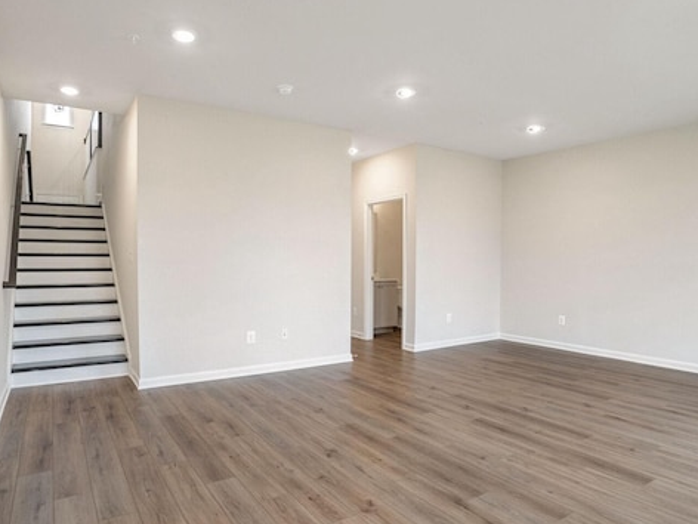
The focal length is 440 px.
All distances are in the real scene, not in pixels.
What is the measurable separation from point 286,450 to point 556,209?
5.17m

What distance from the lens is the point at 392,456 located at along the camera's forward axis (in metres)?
2.72

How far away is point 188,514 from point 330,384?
2350mm

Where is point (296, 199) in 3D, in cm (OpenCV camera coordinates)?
(-60, -70, 489)

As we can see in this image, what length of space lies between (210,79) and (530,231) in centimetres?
492

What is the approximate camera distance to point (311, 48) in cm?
318

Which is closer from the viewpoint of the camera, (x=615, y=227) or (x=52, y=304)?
(x=52, y=304)

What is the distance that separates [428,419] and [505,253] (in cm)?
421

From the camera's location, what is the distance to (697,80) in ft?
12.8

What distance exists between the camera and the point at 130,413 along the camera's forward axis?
333 cm

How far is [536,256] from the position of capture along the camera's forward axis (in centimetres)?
654

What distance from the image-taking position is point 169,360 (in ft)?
13.4

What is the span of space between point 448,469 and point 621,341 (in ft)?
13.6

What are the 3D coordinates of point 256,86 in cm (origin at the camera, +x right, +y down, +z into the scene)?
(-82, -153, 385)

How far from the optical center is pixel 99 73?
354 centimetres

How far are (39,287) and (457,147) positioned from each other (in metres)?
5.53

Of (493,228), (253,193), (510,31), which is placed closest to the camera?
(510,31)

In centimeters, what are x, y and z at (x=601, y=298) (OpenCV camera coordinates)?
(320, 47, 582)

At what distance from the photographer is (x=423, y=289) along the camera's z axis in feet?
19.7

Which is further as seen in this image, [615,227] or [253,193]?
[615,227]

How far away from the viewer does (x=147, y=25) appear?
111 inches

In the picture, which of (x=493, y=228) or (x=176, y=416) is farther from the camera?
(x=493, y=228)

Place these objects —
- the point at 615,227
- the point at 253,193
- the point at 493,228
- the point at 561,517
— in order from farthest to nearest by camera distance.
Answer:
1. the point at 493,228
2. the point at 615,227
3. the point at 253,193
4. the point at 561,517
